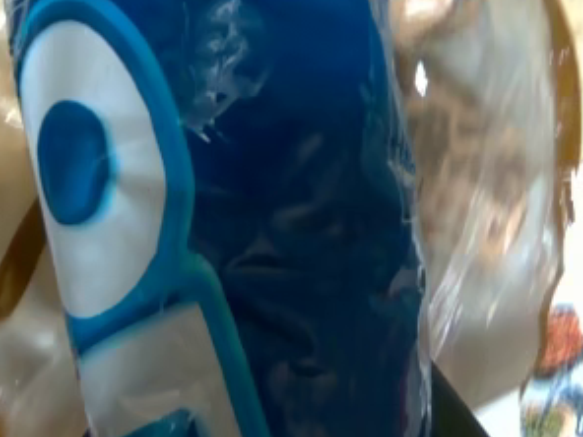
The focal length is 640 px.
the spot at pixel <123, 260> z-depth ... 60 millimetres.
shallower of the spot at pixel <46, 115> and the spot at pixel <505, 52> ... The spot at pixel <46, 115>.
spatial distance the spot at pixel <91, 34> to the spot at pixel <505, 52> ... 70 millimetres.
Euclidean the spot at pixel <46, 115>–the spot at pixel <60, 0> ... 12 millimetres.
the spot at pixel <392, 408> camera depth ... 63 millimetres.
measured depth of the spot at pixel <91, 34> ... 62 millimetres.
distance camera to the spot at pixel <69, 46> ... 62 millimetres.
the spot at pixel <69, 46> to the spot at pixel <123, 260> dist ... 22 millimetres.
